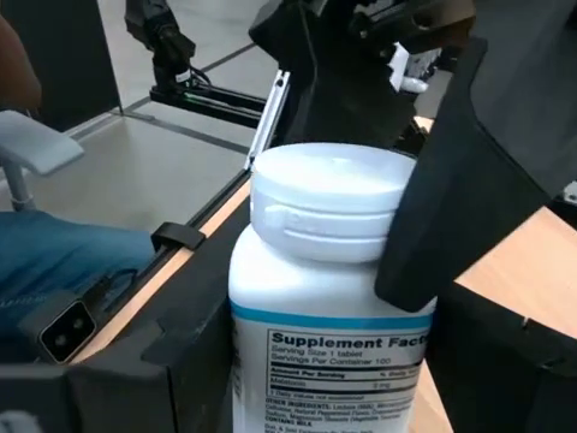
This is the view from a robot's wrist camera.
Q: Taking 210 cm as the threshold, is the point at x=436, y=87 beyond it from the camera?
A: Yep.
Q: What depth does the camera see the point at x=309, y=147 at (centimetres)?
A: 10.0 cm.
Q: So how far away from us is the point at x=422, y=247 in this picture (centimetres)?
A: 7.5 cm.
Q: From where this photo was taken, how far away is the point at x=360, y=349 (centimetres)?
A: 8.1 cm.
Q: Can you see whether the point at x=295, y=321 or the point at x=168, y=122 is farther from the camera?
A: The point at x=168, y=122.
